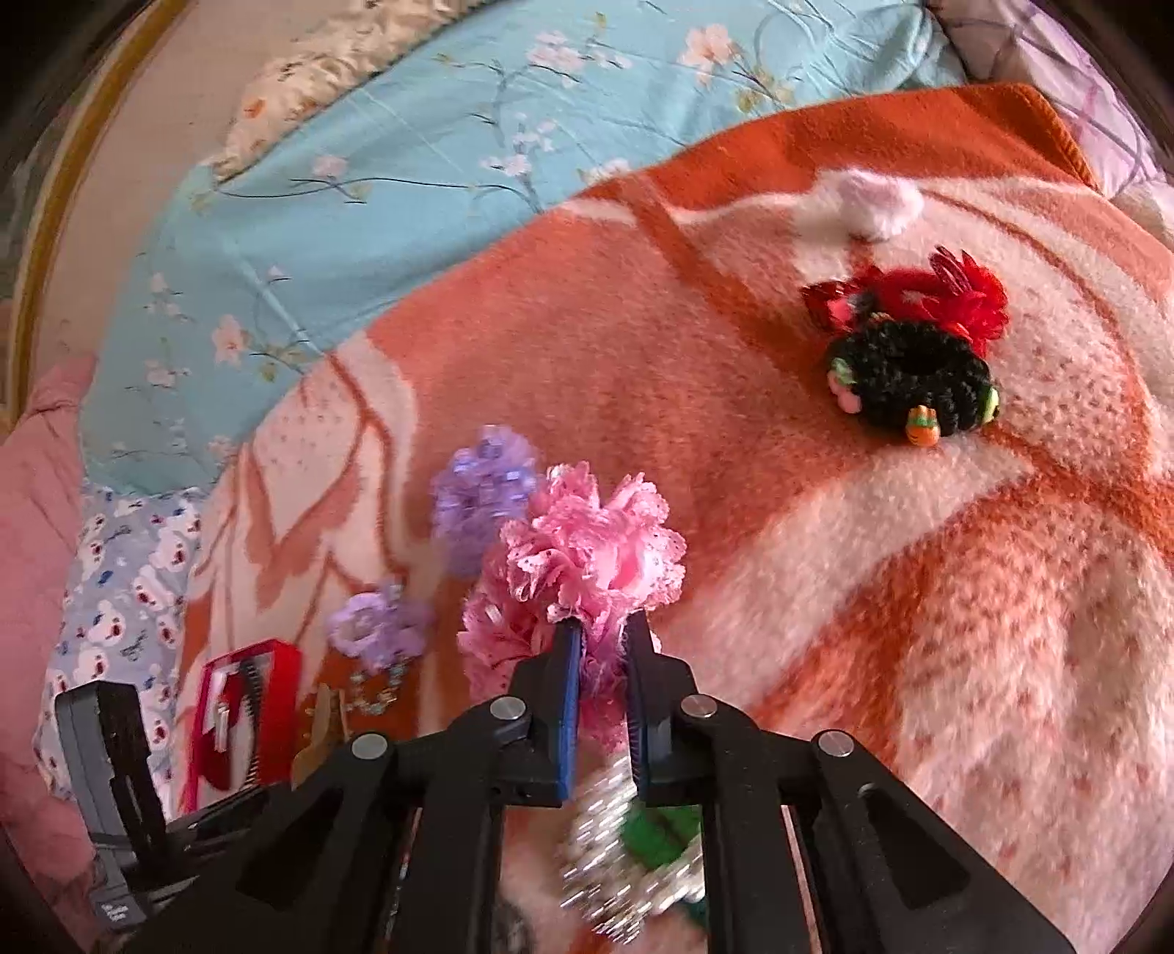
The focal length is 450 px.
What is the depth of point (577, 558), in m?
0.12
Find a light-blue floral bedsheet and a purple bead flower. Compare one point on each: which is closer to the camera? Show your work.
Light-blue floral bedsheet: at (328, 269), depth ≈ 34.7 cm
Purple bead flower: at (486, 485), depth ≈ 21.9 cm
Compare the depths: 21.9 < 34.7
Closer: purple bead flower
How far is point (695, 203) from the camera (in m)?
0.29
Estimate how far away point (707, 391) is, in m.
0.20
